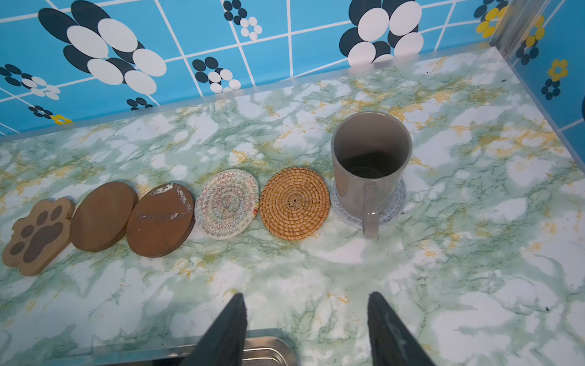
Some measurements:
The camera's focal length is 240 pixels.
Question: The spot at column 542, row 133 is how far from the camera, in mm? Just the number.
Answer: 316

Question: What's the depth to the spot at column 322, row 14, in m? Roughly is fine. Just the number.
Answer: 0.39

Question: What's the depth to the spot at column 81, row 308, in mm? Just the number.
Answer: 357

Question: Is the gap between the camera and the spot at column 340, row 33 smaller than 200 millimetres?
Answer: no

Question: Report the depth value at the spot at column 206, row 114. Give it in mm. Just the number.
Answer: 468

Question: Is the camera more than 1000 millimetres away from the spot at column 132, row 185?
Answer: no

